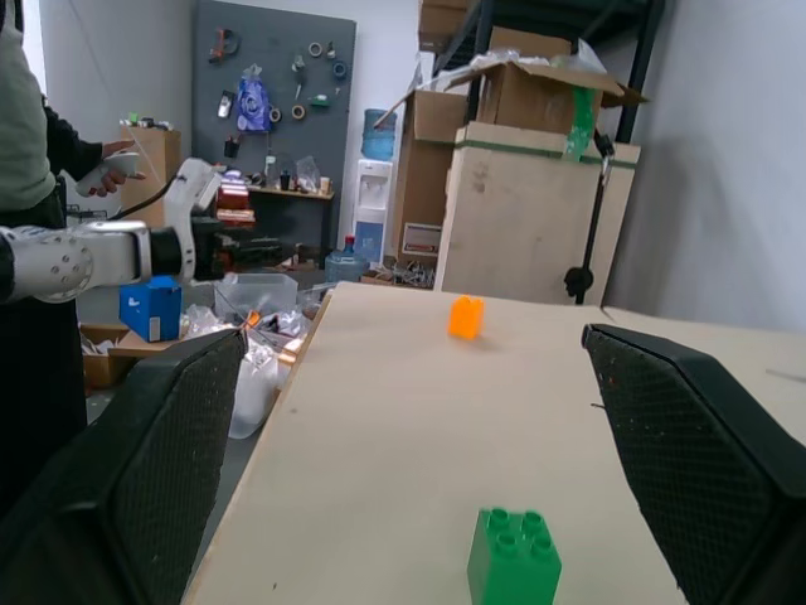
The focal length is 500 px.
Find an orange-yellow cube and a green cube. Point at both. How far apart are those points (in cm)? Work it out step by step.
Orange-yellow cube: at (466, 315), depth ≈ 57.1 cm
Green cube: at (514, 555), depth ≈ 21.1 cm
Offset across the image ≈ 9.8 cm
Depth offset = 57.1 − 21.1 = 36.0 cm
Distance = √(offset across the image² + depth offset²) = √(9.8² + 36.0²) = 37.3 cm
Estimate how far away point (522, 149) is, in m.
1.147
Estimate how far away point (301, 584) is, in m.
0.229
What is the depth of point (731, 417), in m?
0.064
